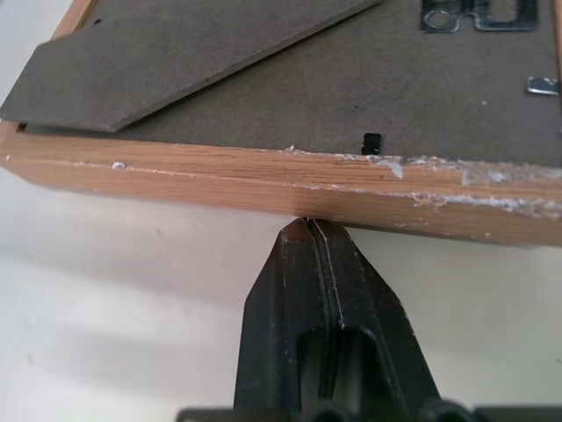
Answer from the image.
1. Locate the fold-out stand and estimate the distance from the camera (mm). Return JSON.
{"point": [185, 53], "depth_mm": 103}
